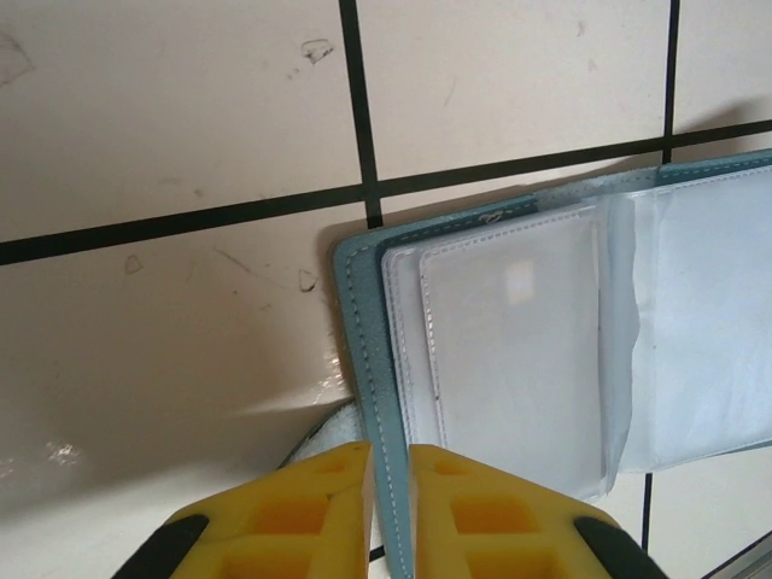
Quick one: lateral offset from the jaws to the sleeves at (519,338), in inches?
Right by 1.3 inches

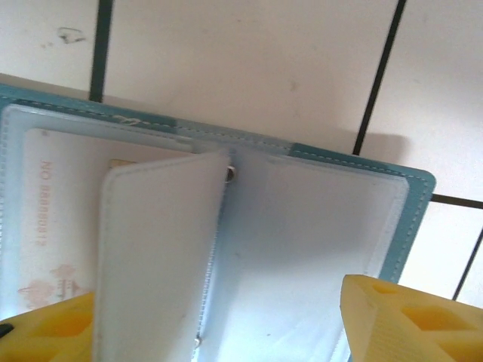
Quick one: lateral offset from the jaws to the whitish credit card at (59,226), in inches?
Left by 2.3 inches

